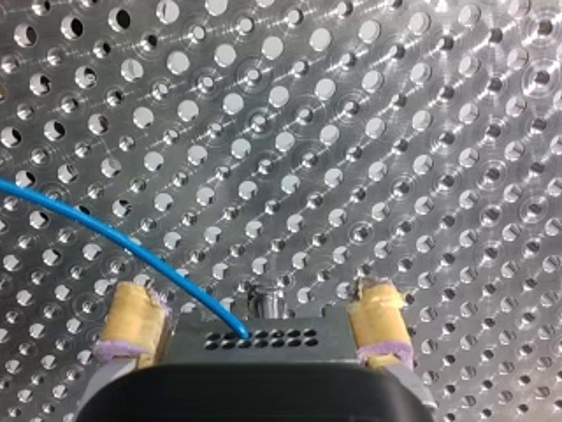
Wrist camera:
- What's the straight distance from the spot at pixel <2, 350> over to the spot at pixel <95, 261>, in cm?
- 7.7 centimeters
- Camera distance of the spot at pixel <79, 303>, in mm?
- 260 millimeters
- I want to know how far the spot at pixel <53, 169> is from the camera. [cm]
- 23.4 centimeters
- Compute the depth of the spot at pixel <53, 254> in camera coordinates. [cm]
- 25.3 centimeters
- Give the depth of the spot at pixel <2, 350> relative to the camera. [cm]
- 26.9 centimeters
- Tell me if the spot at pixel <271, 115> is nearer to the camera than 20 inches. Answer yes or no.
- yes
